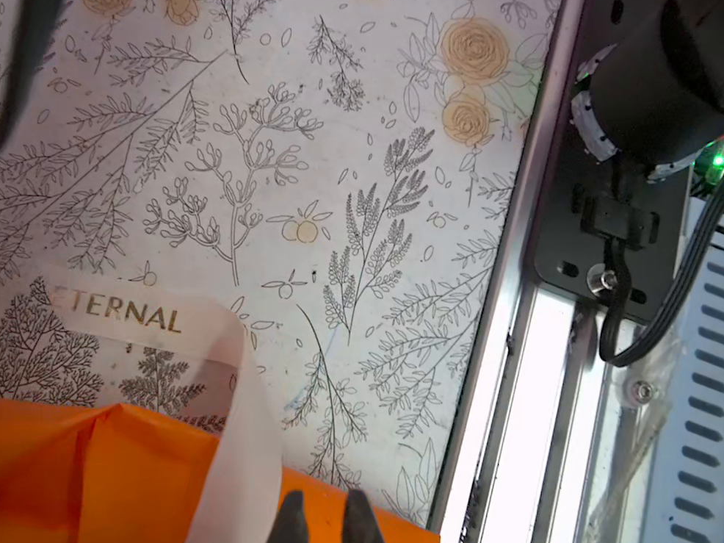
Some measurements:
1. In this image, is the cream ribbon at pixel x=116, y=310 less than 10 inches from the tips of the fingers?
Yes
